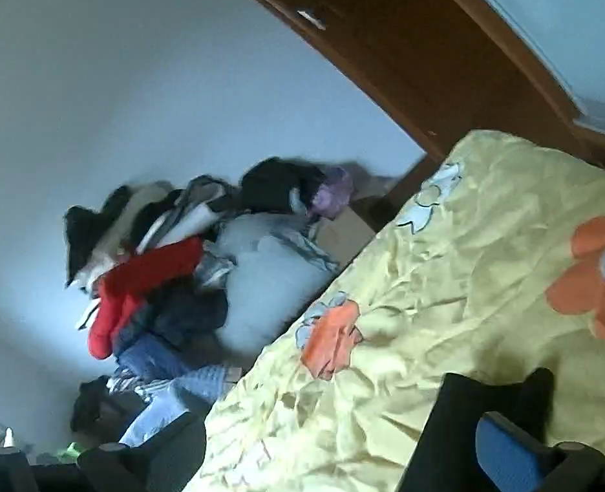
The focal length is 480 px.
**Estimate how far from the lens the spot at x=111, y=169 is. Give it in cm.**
245

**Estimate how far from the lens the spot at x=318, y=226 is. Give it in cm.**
216

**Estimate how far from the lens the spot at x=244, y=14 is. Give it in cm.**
219

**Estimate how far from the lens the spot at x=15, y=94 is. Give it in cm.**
230

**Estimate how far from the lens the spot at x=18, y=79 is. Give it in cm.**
228

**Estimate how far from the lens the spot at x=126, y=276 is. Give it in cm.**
190

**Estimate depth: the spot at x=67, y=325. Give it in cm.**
275

